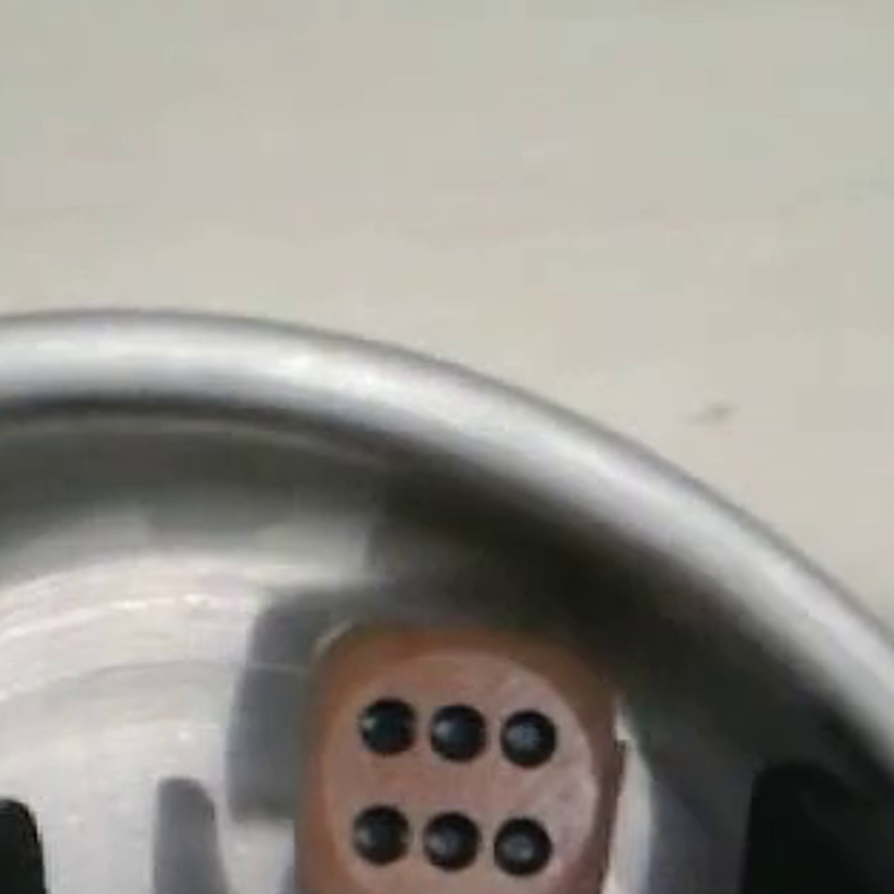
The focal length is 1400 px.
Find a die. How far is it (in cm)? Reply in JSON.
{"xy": [464, 744], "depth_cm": 13.2}
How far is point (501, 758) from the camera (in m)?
0.129
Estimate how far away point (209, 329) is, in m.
0.121
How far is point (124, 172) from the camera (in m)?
0.164
